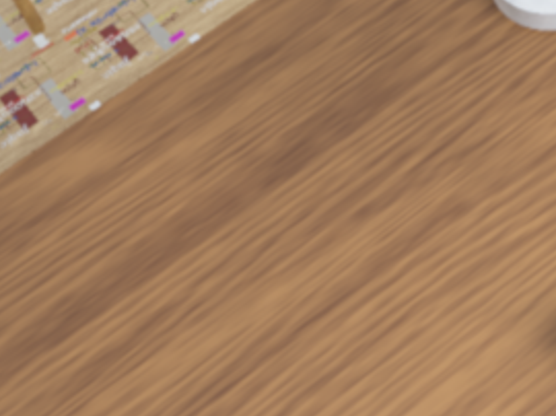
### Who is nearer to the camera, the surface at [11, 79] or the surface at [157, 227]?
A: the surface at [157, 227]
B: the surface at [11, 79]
A

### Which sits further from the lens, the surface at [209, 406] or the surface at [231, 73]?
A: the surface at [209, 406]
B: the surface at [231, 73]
B

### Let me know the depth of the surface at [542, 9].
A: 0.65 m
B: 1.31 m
B

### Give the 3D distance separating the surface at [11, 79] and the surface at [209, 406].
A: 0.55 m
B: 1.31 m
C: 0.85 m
B

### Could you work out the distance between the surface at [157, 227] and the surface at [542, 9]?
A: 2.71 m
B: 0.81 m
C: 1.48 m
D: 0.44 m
D

